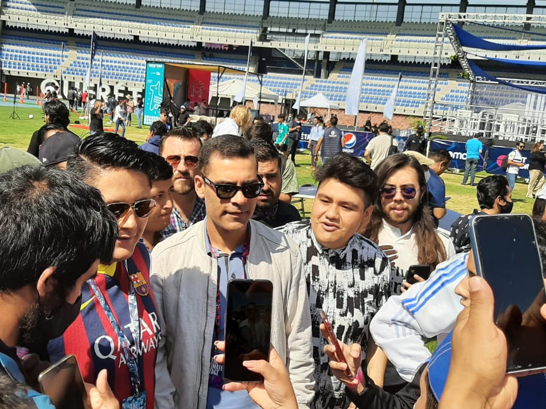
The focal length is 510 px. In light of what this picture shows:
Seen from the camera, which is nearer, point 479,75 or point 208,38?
point 479,75

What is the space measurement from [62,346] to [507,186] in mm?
4588

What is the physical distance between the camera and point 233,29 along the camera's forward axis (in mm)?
49401

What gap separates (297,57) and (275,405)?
48465 millimetres

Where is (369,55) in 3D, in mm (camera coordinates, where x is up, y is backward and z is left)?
(13668, -47013, -8773)

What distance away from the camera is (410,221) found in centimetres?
361

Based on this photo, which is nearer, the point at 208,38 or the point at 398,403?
the point at 398,403

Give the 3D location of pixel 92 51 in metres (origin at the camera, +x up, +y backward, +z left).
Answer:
(8.54, -27.57, 10.03)

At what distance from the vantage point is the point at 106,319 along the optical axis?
5.67 feet

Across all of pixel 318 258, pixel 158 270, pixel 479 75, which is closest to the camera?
pixel 158 270

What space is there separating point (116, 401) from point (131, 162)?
991 millimetres

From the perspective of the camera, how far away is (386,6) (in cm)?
4769

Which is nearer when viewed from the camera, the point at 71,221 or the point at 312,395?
the point at 71,221

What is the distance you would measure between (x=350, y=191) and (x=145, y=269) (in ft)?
4.10

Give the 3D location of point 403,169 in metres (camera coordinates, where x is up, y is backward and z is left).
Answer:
(0.25, -3.65, -0.92)

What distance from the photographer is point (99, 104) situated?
49.7ft

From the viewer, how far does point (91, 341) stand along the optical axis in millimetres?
1659

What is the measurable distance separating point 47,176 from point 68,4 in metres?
56.2

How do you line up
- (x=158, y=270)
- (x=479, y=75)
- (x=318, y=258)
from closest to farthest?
(x=158, y=270) < (x=318, y=258) < (x=479, y=75)

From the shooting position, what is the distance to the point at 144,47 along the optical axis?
48832 millimetres

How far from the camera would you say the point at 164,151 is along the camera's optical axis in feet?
13.5

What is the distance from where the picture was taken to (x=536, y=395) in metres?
1.53

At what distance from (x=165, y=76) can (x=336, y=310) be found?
2503 cm
